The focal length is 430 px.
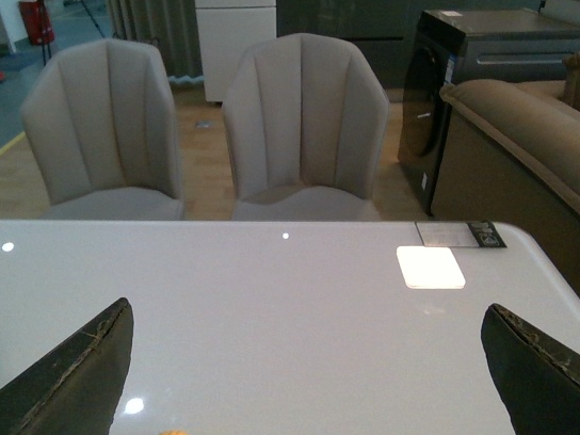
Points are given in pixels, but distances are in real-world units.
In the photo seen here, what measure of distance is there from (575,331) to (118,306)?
0.657m

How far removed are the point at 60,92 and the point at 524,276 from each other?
1181mm

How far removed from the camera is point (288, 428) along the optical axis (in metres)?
0.446

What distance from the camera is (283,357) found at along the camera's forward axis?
0.530 metres

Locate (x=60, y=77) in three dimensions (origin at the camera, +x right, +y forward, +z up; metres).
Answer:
(-0.627, 1.128, 0.383)

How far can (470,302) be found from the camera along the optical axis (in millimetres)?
620

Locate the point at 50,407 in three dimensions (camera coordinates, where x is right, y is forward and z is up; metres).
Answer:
(-0.039, 0.066, -0.031)

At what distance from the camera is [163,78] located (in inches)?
45.11

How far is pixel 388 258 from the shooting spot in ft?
2.297

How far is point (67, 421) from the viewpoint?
0.071 metres

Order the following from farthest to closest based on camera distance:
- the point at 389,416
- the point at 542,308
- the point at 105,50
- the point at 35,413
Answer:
the point at 105,50 → the point at 542,308 → the point at 389,416 → the point at 35,413

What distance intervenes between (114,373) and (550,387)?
0.086 meters

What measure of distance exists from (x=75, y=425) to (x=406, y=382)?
48.8 centimetres

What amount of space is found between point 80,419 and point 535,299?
688 millimetres

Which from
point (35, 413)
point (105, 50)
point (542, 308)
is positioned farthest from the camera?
point (105, 50)

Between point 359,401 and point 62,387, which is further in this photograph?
point 359,401

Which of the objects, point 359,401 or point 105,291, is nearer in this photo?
point 359,401

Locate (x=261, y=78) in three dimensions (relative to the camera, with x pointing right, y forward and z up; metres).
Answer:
(-0.078, 1.159, 0.380)

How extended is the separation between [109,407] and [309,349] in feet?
1.566

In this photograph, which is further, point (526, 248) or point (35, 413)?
point (526, 248)

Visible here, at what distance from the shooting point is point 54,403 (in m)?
0.067

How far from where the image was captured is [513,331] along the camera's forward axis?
9.1 centimetres

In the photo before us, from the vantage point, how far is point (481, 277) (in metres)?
0.664
